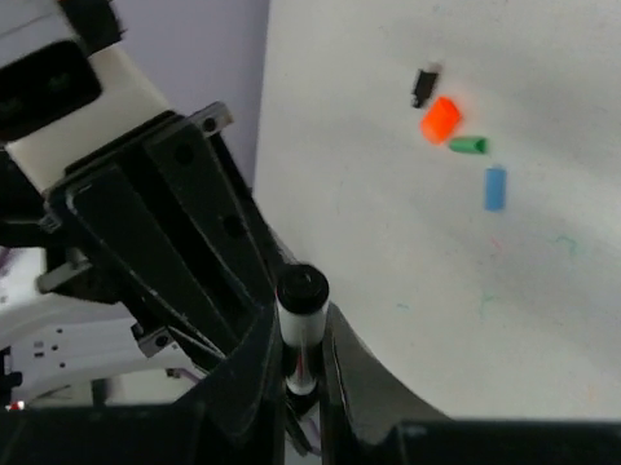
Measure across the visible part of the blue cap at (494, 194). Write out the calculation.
True size ≈ 3.2 cm
Edges: (494, 211), (496, 167)
Size in the image = sqrt((496 - 494)^2 + (211 - 167)^2) = 44 px
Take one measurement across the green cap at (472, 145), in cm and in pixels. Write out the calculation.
True size ≈ 3.0 cm
Edges: (448, 145), (487, 145)
Size in the image = 487 - 448 = 39 px
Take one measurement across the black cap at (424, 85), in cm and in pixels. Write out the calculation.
True size ≈ 3.3 cm
Edges: (417, 107), (430, 69)
Size in the image = sqrt((430 - 417)^2 + (107 - 69)^2) = 40 px
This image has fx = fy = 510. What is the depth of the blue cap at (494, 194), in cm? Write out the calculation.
Depth = focal length * true size / size in the image = 510 * 3.2 / 44 = 37.1 cm
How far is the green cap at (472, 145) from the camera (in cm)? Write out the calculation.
Depth = focal length * true size / size in the image = 510 * 3.0 / 39 = 39.2 cm
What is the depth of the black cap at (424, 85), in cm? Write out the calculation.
Depth = focal length * true size / size in the image = 510 * 3.3 / 40 = 42.1 cm
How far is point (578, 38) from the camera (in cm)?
30.5
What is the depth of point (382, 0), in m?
0.48
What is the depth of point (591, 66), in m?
0.30
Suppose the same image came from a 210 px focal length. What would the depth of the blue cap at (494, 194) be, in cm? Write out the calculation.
Depth = focal length * true size / size in the image = 210 * 3.2 / 44 = 15.3 cm
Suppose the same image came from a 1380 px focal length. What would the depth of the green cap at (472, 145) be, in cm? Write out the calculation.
Depth = focal length * true size / size in the image = 1380 * 3.0 / 39 = 106.2 cm
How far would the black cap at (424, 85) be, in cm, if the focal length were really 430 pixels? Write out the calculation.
Depth = focal length * true size / size in the image = 430 * 3.3 / 40 = 35.5 cm
